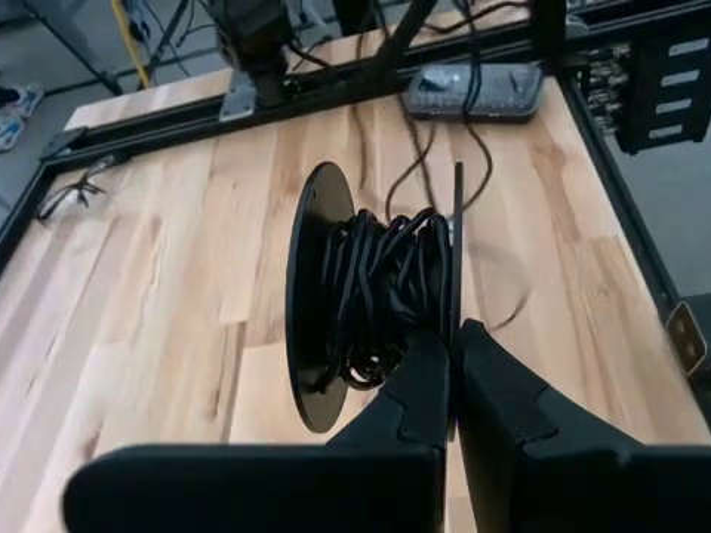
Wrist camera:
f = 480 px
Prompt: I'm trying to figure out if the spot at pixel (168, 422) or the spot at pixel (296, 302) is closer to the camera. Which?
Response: the spot at pixel (296, 302)

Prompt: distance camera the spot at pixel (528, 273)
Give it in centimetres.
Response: 41.8cm

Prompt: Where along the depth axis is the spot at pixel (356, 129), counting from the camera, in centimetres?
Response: 61.9cm

